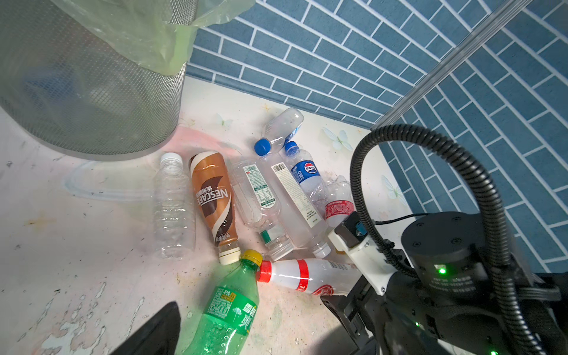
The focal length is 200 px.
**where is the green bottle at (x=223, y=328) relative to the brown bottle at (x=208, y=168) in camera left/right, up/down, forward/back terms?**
Right: 4.6 cm, down: 17.8 cm and back: 7.9 cm.

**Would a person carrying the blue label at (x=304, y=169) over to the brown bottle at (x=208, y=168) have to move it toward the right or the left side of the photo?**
Left.

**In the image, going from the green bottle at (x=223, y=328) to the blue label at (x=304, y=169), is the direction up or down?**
Up.

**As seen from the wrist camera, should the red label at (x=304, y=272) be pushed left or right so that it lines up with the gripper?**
Left.

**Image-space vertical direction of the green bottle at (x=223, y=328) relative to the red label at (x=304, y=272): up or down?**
Down.

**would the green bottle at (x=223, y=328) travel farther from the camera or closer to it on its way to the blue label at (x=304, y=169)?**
Farther.

